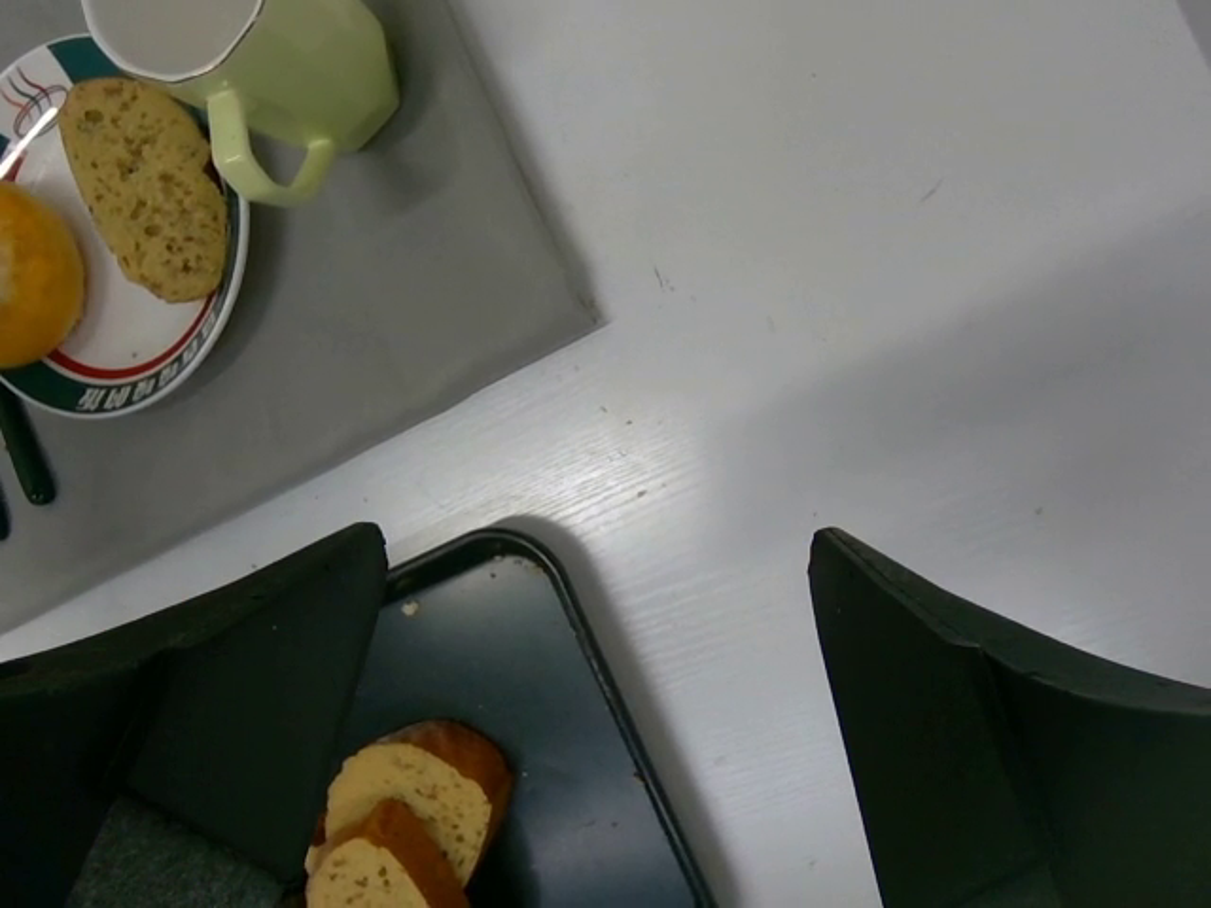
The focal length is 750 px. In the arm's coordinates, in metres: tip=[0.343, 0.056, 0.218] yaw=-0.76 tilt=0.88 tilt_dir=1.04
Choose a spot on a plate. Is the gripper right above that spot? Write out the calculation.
Plate: pixel (137, 345)
Spot straight below the gripper: (730, 481)
Gap right in the image ≈ -0.319 m
Gap up in the image ≈ 0.071 m
Image right, in the arm's axes = (cos(yaw), sin(yaw)) = (cos(-0.76), sin(-0.76)) = (0.725, -0.689)
Image up, in the arm's axes = (-sin(yaw), cos(yaw)) = (0.689, 0.725)
Move = gap right × image right + gap up × image up = -0.319 × (0.725, -0.689) + 0.071 × (0.689, 0.725) = (-0.182, 0.271) m
Target = tip + move = (0.343, 0.056) + (-0.182, 0.271) = (0.161, 0.327) m
Length of the move = √((-0.182)² + 0.271²) = 0.326 m
Lined up (within 0.02 m)? 0.326 ≥ 0.02, so no
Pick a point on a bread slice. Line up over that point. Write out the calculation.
Bread slice: pixel (137, 150)
Spot straight below the gripper: (730, 481)
Gap right in the image ≈ -0.282 m
Gap up in the image ≈ 0.162 m
Image right, in the arm's axes = (cos(yaw), sin(yaw)) = (cos(-0.76), sin(-0.76)) = (0.725, -0.689)
Image up, in the arm's axes = (-sin(yaw), cos(yaw)) = (0.689, 0.725)
Move = gap right × image right + gap up × image up = -0.282 × (0.725, -0.689) + 0.162 × (0.689, 0.725) = (-0.093, 0.312) m
Target = tip + move = (0.343, 0.056) + (-0.093, 0.312) = (0.250, 0.368) m
Length of the move = √((-0.093)² + 0.312²) = 0.326 m
Lined up before the move (within 0.02 m)? 0.326 ≥ 0.02, so no
